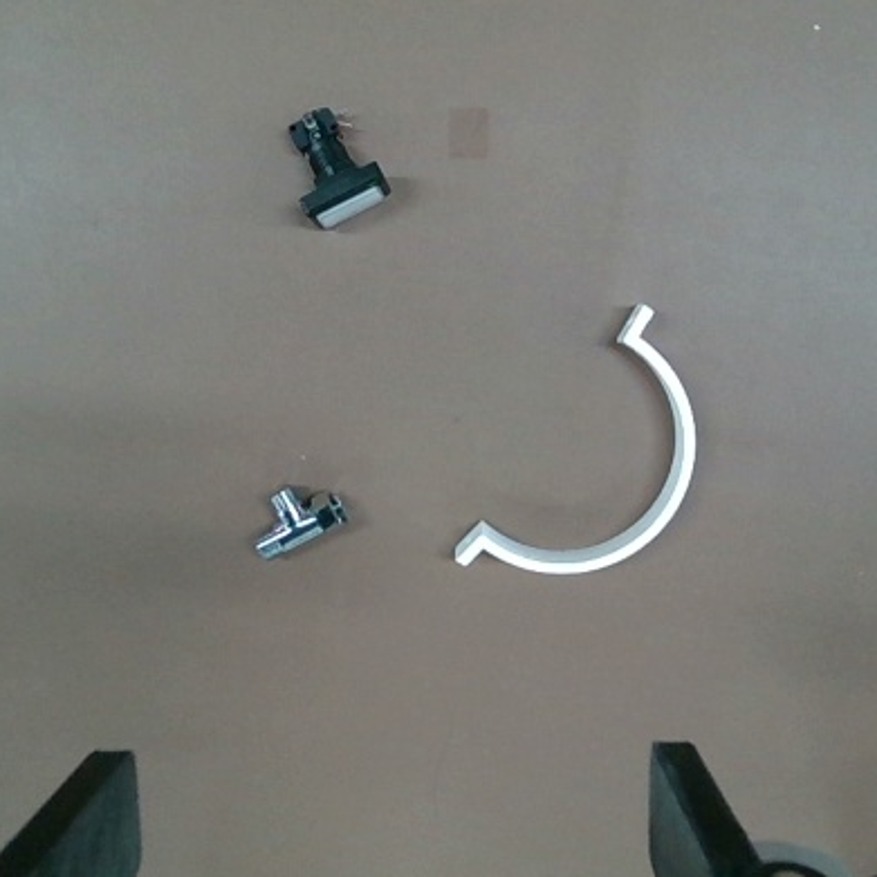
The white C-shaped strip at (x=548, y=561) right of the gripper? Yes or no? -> Yes
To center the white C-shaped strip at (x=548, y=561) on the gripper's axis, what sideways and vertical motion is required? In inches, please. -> 2.8 inches right; 2.0 inches down
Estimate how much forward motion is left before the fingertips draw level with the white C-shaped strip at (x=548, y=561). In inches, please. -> 15.2 inches
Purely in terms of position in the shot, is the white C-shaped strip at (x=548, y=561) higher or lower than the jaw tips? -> Higher
